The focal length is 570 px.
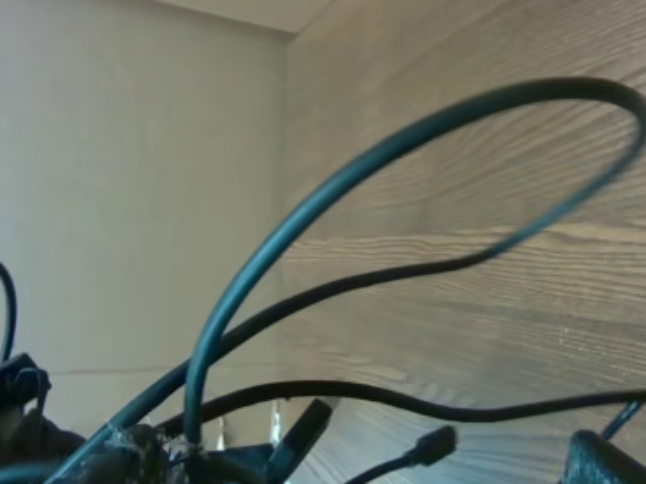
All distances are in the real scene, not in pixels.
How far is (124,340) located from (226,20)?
23.87 inches

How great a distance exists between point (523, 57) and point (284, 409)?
80.3 centimetres

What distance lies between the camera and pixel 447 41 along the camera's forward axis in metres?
0.61

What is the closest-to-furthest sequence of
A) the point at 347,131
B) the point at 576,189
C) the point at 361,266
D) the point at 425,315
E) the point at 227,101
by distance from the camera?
the point at 576,189 → the point at 425,315 → the point at 361,266 → the point at 347,131 → the point at 227,101

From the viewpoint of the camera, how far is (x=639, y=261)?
15.05 inches

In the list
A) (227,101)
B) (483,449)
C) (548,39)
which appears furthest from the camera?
(227,101)

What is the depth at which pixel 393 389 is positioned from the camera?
2.300 ft

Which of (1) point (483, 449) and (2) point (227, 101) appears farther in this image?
(2) point (227, 101)

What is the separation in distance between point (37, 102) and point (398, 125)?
617 mm

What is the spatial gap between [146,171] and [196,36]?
0.870ft

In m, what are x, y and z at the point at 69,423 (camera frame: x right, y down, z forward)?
(-0.416, 0.300, 0.976)

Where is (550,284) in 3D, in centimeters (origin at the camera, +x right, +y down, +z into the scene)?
(19.0, 3.5, 46.1)

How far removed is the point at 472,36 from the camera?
574 millimetres

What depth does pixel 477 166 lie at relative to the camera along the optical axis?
556mm

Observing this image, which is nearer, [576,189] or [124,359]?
[576,189]

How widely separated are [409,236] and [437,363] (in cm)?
15.4

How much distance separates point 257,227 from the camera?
1.11 m

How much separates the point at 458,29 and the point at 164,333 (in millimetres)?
725

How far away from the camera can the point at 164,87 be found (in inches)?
40.98

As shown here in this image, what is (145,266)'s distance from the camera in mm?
1026

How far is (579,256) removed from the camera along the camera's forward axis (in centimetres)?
43.2

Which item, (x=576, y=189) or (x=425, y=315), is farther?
(x=425, y=315)

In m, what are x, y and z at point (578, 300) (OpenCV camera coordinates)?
(0.201, 0.046, 0.432)
